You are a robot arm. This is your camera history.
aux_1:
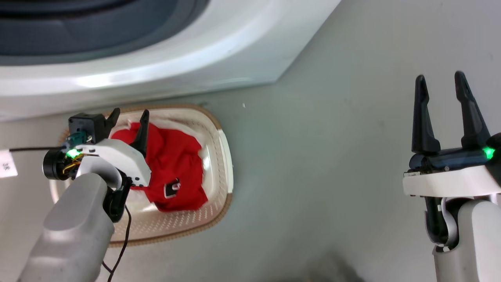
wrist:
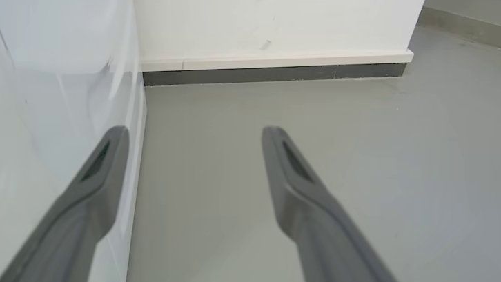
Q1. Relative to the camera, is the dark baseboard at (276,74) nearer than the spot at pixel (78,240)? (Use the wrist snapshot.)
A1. No

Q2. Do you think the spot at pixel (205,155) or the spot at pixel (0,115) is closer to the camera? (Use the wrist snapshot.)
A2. The spot at pixel (0,115)

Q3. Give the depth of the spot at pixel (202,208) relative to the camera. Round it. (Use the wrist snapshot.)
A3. Approximately 62cm

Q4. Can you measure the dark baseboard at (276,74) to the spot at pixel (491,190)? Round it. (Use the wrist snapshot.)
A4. Approximately 51cm

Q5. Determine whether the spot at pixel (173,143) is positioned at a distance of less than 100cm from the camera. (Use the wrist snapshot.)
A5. Yes

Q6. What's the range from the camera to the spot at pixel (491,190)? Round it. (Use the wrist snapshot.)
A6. Approximately 71cm

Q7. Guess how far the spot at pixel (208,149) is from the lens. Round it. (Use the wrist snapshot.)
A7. Approximately 73cm

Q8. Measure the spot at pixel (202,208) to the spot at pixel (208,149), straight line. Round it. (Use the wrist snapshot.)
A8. Approximately 16cm

